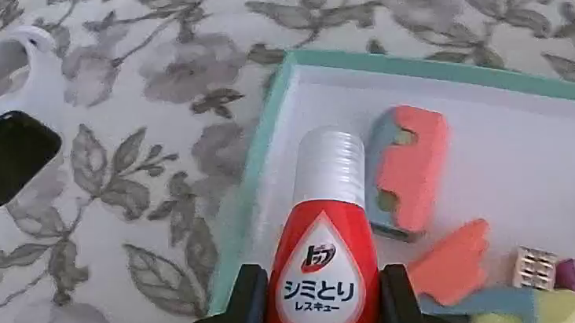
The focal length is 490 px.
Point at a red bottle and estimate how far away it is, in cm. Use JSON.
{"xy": [323, 287], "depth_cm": 11.0}
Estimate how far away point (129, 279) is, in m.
0.255
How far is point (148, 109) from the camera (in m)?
0.310
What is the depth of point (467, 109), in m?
0.282
